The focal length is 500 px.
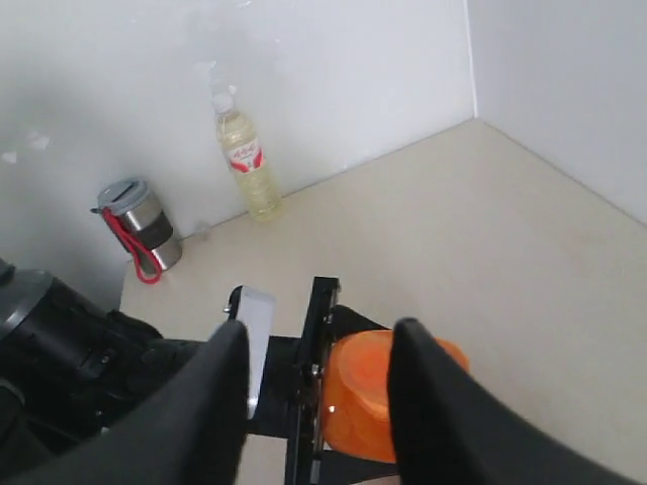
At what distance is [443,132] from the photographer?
1.024 meters

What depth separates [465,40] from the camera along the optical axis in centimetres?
86.9

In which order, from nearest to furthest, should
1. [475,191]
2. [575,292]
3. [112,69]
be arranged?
1. [575,292]
2. [112,69]
3. [475,191]

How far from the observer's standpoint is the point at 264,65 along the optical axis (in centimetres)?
79.0

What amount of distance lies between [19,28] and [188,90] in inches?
9.10

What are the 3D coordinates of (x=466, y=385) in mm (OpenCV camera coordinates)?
(25, 28, 87)

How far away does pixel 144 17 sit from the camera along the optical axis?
0.707 metres

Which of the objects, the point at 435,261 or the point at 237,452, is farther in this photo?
the point at 435,261

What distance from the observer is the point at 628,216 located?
0.672 m

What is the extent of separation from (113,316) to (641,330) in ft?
1.691

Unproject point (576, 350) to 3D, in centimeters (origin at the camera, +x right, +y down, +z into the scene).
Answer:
(26.7, 13.2, 52.7)

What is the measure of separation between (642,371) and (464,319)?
7.17 inches

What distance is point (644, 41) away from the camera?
518 mm

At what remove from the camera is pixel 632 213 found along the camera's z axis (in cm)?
65.3

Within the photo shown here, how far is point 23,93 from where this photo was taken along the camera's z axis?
0.722 meters

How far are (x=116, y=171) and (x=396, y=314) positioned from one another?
51.1 cm

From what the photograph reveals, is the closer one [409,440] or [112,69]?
[409,440]

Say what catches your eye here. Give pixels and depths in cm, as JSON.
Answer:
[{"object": "steel mug", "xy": [140, 221], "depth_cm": 80.8}]
